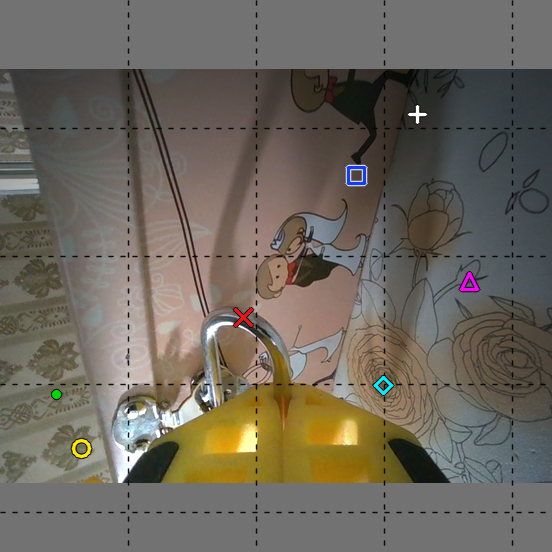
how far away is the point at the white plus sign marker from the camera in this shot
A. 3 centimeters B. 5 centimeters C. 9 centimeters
C
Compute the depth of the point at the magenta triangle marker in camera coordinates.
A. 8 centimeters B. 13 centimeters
A
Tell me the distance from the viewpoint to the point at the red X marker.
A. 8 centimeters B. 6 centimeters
A
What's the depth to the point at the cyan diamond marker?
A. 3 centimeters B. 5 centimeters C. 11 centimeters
C
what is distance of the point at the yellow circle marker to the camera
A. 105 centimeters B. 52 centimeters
B
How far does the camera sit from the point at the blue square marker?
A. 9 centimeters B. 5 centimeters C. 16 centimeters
A
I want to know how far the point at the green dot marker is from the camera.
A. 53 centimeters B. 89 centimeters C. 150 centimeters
A
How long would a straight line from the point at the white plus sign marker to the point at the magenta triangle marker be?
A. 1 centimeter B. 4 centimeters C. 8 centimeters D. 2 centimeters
B
